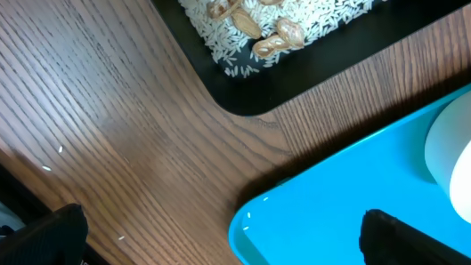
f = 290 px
<question>how far forward along the gripper's pointing direction is the white bowl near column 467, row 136 relative to the finger tips</question>
<answer>99 millimeters.</answer>
<question>How far sideways must you move the gripper to be aligned with the white bowl?</question>
<answer>Right: 166 millimeters.</answer>
